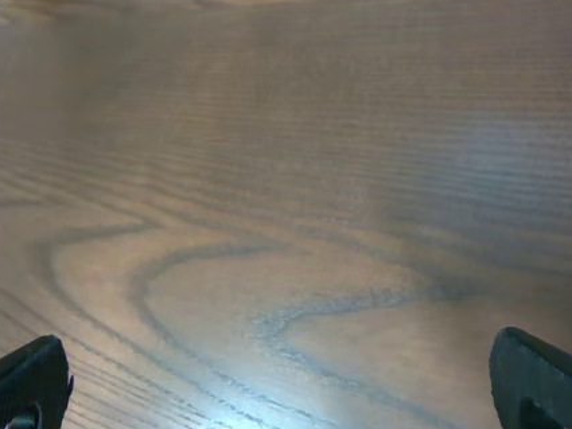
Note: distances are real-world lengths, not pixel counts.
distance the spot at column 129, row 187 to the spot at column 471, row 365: 23.9 cm
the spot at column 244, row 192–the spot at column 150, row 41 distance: 17.4 cm
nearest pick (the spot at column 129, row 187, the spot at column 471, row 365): the spot at column 471, row 365
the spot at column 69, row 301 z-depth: 29.2 cm
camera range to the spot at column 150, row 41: 35.1 cm
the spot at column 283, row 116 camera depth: 28.0 cm
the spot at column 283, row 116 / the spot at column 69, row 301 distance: 19.1 cm
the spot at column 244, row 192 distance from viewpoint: 27.1 cm
